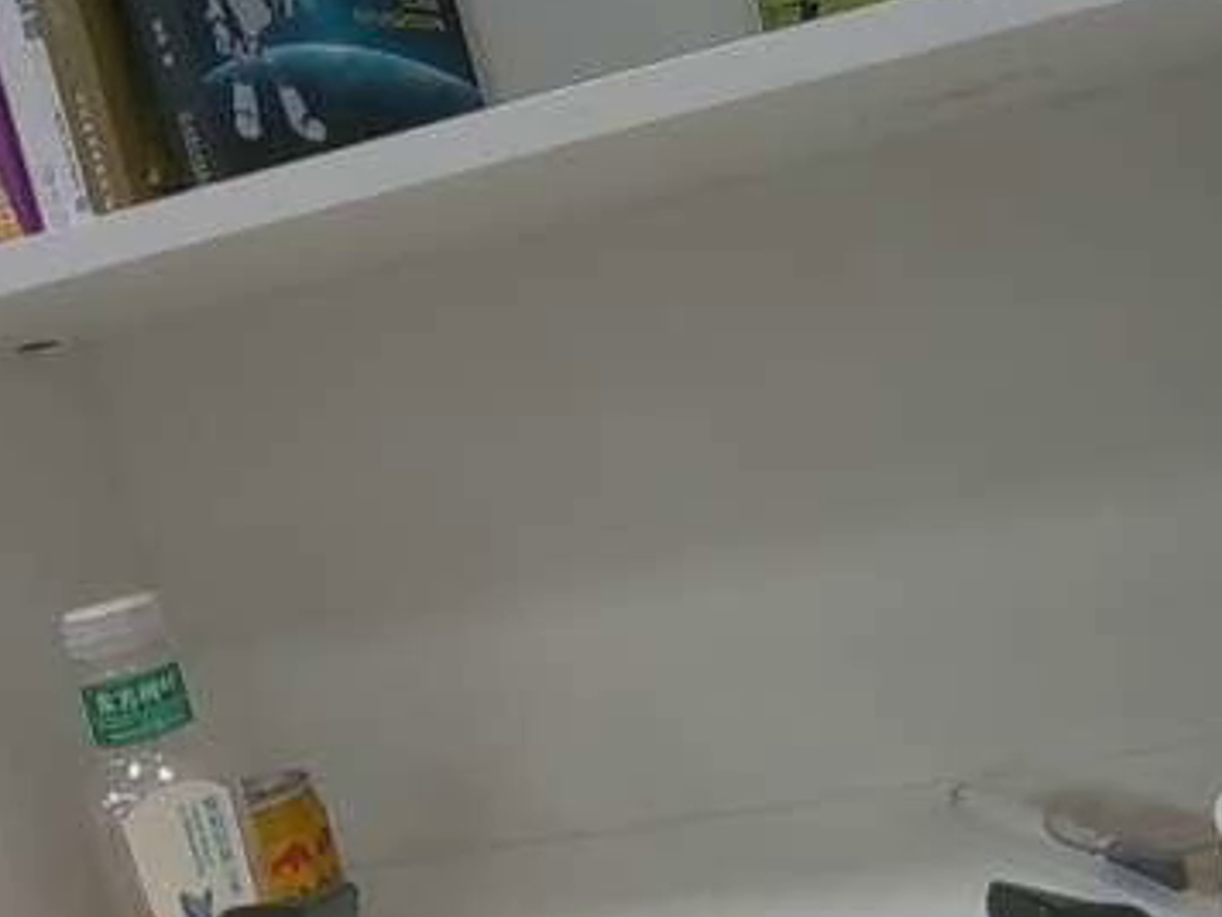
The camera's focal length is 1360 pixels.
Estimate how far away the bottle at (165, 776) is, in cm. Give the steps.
Physical span ≈ 4.6 cm
Opposite edges: (99, 793), (215, 764)
Span in the image = sqrt((215 - 99)^2 + (793 - 764)^2) = 120 px
Distance from the camera = focal length * physical span / span in the image = 1360 * 4.6 / 120 = 52.1 cm
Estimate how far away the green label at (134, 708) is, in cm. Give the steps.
Physical span ≈ 3.8 cm
Opposite edges: (91, 721), (186, 694)
Span in the image = sqrt((186 - 91)^2 + (721 - 694)^2) = 99 px
Distance from the camera = focal length * physical span / span in the image = 1360 * 3.8 / 99 = 52.2 cm
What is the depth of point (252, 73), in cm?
52.5
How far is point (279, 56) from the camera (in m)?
0.54
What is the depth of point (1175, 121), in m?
0.61
